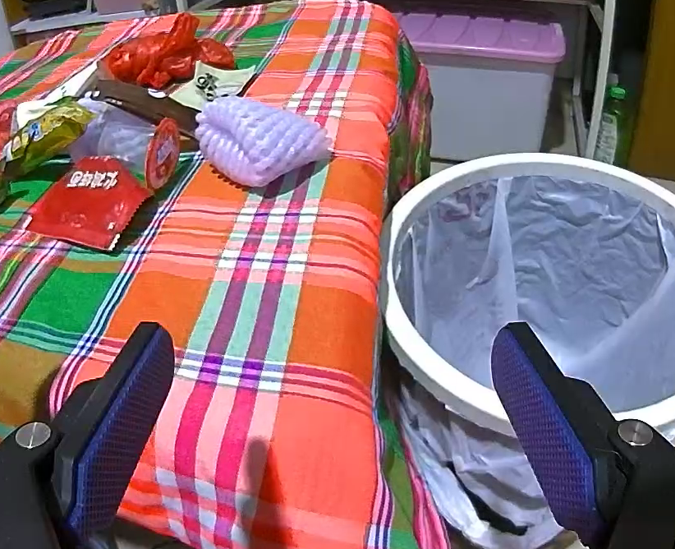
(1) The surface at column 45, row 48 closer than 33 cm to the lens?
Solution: No.
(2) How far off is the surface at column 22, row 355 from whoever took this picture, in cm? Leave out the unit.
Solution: 19.8
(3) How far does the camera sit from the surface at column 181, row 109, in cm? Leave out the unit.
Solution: 31.5
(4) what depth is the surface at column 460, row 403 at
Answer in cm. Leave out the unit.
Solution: 22.9
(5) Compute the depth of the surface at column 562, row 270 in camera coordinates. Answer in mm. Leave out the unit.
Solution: 416
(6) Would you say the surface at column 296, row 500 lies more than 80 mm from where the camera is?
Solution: Yes.
